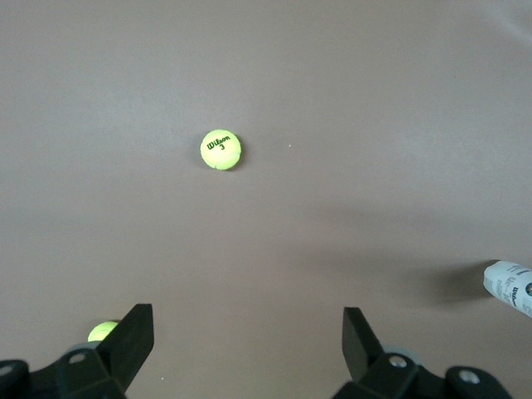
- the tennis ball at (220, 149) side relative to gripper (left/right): left
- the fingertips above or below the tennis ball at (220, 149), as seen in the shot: below
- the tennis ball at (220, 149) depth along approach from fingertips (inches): 15.1
